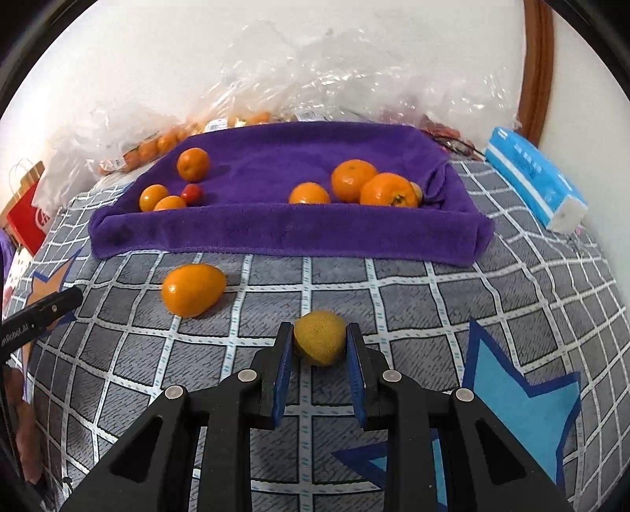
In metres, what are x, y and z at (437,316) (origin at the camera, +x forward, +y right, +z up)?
(0.132, 0.071, -0.029)

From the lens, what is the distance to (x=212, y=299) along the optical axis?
0.13m

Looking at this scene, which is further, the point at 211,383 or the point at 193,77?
the point at 193,77

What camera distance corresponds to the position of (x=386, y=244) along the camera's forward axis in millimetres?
155

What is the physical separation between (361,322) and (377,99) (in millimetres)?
300

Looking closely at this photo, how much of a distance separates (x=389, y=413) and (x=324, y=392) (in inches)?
1.89

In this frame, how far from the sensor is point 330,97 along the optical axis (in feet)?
0.92

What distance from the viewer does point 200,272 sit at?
130 mm

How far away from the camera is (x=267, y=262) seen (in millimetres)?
165

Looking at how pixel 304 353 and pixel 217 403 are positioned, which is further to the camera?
pixel 304 353

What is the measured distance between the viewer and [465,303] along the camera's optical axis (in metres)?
0.14

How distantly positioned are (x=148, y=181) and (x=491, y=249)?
350 millimetres

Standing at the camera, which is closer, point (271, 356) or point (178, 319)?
point (271, 356)

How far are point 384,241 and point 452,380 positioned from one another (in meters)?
0.10

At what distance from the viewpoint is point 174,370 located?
0.364 feet

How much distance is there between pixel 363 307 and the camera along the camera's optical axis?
0.457 feet

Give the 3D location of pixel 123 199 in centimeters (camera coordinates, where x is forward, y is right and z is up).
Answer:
(18.2, -20.2, 7.1)

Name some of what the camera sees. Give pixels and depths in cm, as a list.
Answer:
- purple towel (275, 232): 15.6 cm
- checked bedspread (413, 299): 14.1 cm
- small red fruit (192, 193): 19.8 cm
